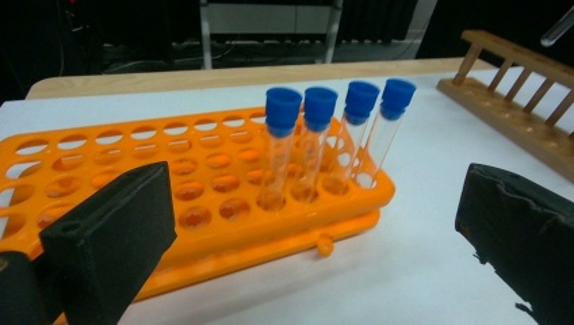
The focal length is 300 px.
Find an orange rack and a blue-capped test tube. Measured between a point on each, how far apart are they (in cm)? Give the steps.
Orange rack: at (58, 164), depth ≈ 18.7 cm
Blue-capped test tube: at (320, 95), depth ≈ 14.5 cm
Difference across the image ≈ 16.7 cm
Depth difference = 18.7 - 14.5 = 4.2 cm
Straight-line distance = √(difference across the image² + depth difference²) = √(16.7² + 4.2²) = 17.2 cm
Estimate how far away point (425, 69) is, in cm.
55.6
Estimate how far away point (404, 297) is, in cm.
19.2
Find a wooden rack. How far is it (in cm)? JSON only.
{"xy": [532, 132], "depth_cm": 35.0}
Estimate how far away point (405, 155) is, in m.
0.31
